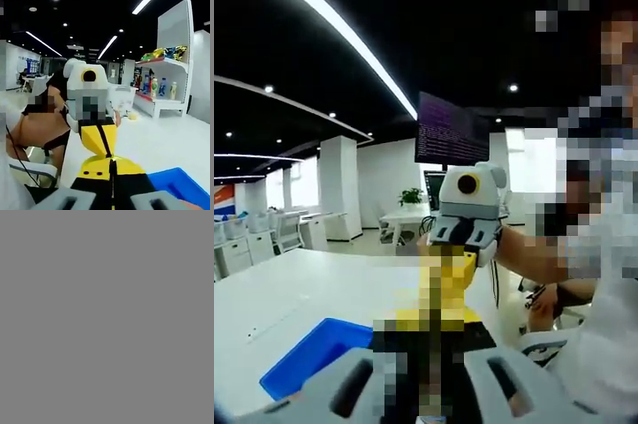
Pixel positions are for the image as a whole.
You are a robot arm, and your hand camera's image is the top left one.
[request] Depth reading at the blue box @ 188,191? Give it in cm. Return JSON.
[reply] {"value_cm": 23.4}
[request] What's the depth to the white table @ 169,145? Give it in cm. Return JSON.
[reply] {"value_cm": 58.1}
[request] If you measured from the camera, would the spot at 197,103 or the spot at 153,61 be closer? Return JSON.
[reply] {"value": "spot at 153,61"}
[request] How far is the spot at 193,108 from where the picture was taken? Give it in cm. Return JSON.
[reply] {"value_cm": 178.5}
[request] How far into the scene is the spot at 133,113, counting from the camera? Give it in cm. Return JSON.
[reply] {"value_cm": 106.6}
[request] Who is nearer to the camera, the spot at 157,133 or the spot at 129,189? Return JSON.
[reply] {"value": "spot at 129,189"}
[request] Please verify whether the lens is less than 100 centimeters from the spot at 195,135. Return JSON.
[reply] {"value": true}
